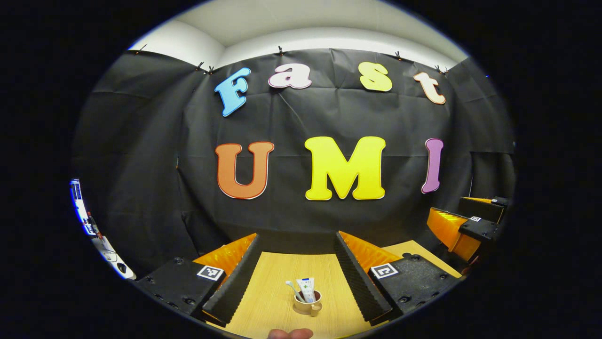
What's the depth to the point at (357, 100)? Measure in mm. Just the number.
569
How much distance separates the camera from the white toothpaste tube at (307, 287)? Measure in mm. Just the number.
393
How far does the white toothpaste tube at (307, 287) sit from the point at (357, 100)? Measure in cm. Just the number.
88.3
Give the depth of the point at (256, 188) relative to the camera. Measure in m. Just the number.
0.617
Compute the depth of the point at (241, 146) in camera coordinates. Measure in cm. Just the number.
62.6
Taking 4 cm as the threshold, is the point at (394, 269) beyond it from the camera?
yes
